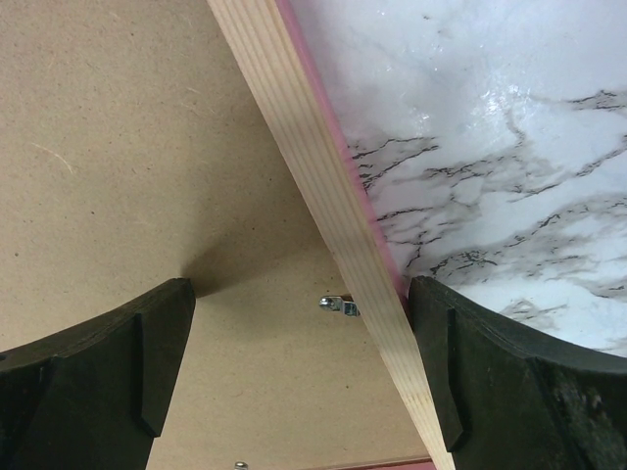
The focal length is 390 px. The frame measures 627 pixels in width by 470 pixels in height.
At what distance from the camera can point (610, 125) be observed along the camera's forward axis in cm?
11.5

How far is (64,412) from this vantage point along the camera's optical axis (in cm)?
7.3

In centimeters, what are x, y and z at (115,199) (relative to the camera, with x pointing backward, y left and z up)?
(-14.2, 7.5, 1.4)

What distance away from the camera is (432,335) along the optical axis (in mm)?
124

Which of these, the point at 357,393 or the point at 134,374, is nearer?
the point at 134,374

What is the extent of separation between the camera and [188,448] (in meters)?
0.219

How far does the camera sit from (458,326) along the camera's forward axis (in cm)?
10.1

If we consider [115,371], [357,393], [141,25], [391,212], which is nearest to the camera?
[115,371]

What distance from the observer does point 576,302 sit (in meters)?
0.150

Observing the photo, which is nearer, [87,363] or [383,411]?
[87,363]

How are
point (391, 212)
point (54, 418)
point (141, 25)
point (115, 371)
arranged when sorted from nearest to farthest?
point (54, 418) → point (115, 371) → point (141, 25) → point (391, 212)

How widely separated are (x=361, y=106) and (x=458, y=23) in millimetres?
34

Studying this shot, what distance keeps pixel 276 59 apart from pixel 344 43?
2.2 cm

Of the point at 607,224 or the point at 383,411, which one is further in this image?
the point at 383,411

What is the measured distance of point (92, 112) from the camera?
0.126 metres

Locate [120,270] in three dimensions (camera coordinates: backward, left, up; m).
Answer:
(-0.159, 0.081, -0.014)

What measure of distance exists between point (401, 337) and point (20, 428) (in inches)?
4.49

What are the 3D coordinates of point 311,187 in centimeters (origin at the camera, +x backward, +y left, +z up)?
(-12.1, 0.2, 1.6)

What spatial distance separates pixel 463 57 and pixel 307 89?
0.153 feet

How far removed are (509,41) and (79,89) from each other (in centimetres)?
13.2

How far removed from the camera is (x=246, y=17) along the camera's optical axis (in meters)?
0.101

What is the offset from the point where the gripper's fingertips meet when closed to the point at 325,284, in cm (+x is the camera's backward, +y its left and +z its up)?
(-0.4, -1.0, 0.1)

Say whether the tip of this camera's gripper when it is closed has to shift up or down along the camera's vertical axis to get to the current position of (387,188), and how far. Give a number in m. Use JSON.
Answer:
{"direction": "up", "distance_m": 0.037}

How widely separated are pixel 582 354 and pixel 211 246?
0.121m

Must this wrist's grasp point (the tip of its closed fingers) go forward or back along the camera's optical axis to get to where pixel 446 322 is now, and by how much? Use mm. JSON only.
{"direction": "back", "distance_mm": 39}

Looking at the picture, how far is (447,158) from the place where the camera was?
126 millimetres

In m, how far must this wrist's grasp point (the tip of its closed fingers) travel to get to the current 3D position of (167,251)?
0.055
